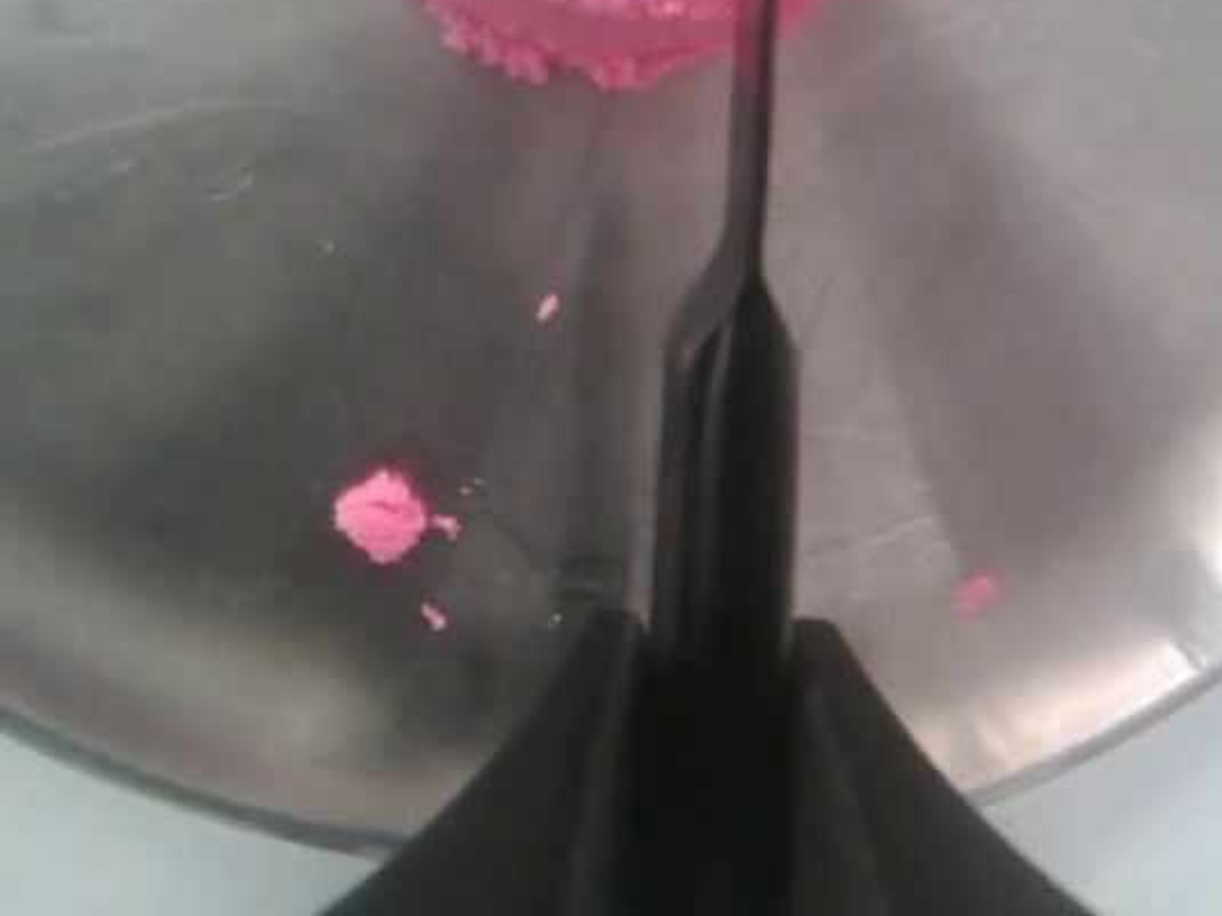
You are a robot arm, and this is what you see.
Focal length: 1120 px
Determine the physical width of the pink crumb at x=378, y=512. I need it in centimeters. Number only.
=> 1.1
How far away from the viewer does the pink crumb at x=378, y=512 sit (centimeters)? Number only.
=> 13.5
